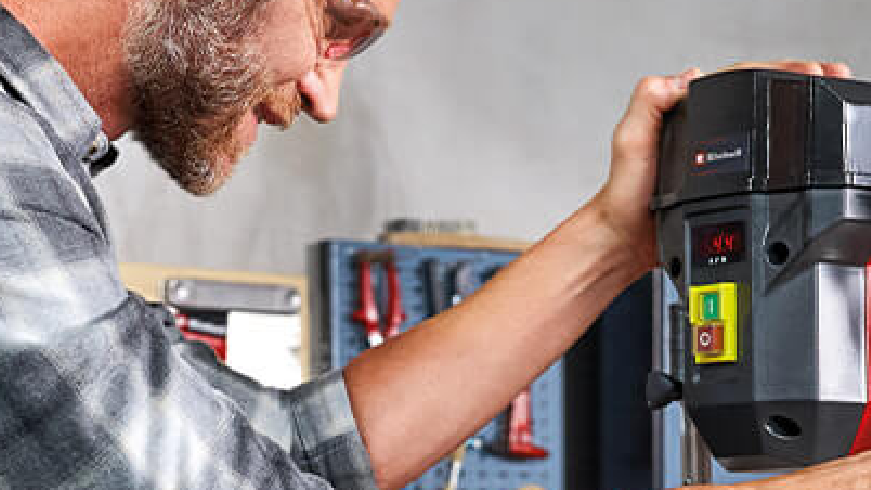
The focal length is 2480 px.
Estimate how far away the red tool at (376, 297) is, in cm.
375.2
